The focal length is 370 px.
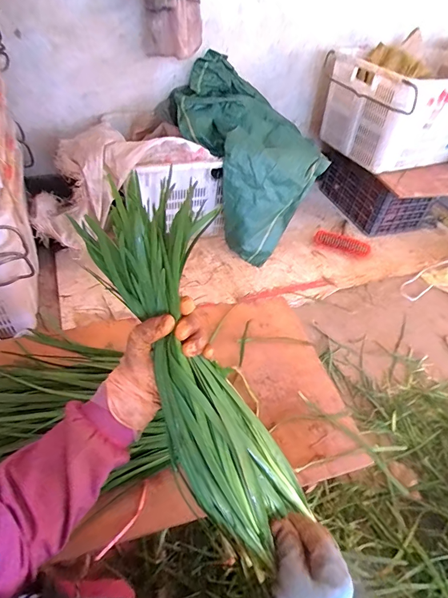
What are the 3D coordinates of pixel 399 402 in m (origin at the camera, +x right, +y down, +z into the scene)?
(0.496, 0.293, 1.038)

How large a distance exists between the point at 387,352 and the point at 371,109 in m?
0.873

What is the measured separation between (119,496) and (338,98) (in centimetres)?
153.9

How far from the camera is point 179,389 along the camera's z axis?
367mm

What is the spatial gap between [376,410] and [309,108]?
130.5 centimetres

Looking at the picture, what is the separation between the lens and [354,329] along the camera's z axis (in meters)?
1.220

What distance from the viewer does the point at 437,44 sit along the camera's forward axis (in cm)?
161.9

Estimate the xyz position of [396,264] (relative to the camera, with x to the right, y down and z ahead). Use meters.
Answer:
(0.679, -0.136, 1.452)

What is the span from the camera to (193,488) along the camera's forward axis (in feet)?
1.344

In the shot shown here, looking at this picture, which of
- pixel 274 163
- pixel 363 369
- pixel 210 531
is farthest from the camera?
pixel 274 163

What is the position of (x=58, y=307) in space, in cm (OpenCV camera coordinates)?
(-50.0, 2.7, 111.2)

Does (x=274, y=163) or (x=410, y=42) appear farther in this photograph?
(x=410, y=42)

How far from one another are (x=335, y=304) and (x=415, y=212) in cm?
63.7

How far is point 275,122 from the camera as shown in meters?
1.413

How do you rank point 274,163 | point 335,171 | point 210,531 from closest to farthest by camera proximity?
1. point 210,531
2. point 274,163
3. point 335,171

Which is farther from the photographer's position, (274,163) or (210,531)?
(274,163)

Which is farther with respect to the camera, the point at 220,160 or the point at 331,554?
the point at 220,160

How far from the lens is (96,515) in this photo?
51.3 cm

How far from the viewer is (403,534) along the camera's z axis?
79.0cm

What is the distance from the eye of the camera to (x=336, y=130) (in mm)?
1522

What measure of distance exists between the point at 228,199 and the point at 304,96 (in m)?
0.687

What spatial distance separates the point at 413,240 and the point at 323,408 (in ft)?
3.996

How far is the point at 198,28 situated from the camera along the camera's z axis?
124.2 centimetres
